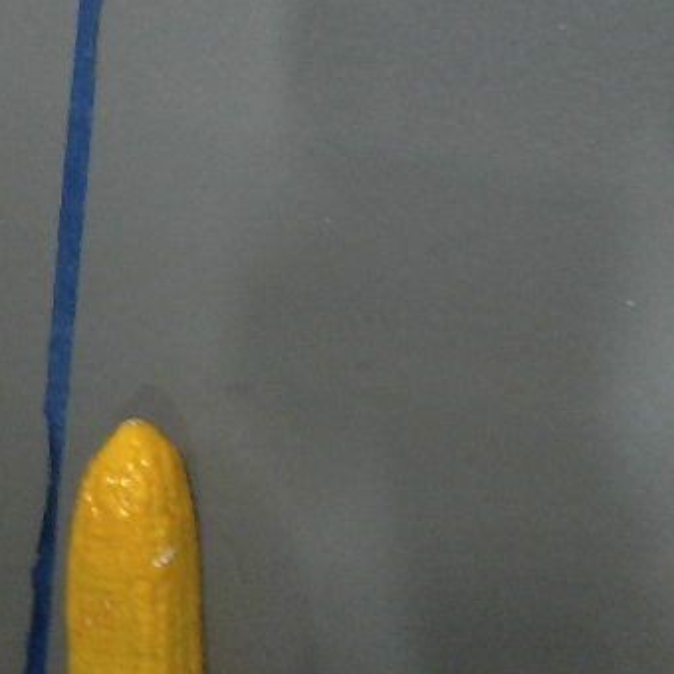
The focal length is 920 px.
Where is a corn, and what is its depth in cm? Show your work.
Position in the image: (133, 597)
Endpoints: (69, 568), (199, 565)
Size in pixels = √((199 − 69)² + (568 − 565)²) = 130 px
True size ≈ 4.4 cm
Depth = focal length × true size / size in pixels = 920 × 4.4 / 130 = 31.1 cm
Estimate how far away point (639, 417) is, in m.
0.30
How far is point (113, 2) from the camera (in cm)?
32.0
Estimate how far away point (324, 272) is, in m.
0.32
